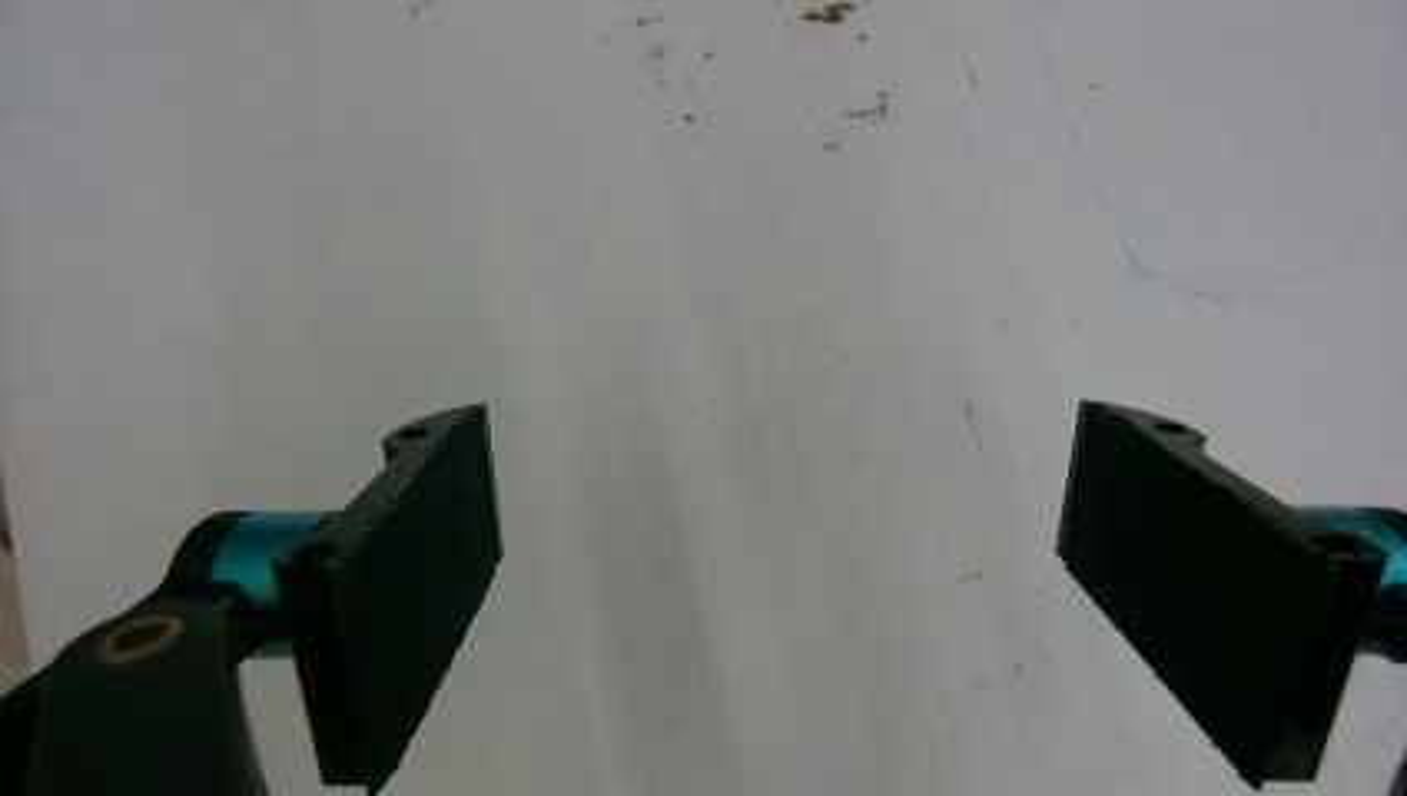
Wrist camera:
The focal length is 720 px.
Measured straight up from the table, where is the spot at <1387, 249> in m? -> It's 0.000 m up.
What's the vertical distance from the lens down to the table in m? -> It's 0.187 m up.
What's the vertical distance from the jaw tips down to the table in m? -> The drop is 0.077 m.
